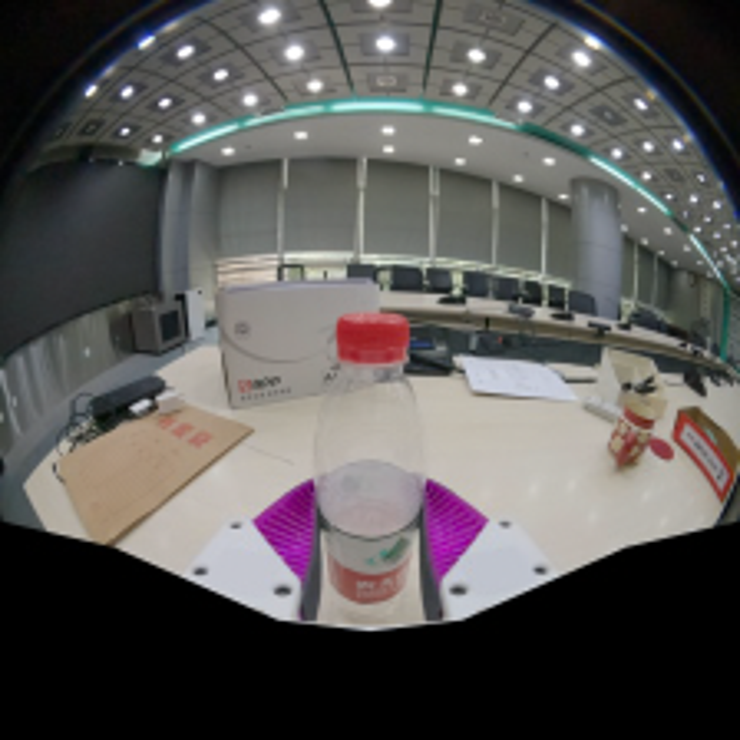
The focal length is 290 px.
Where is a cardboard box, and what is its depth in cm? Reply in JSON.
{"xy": [279, 341], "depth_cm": 49.9}
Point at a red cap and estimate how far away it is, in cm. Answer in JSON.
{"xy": [374, 338], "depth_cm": 9.8}
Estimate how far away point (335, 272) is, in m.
4.84
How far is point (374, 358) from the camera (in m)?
0.10
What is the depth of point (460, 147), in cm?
317.2
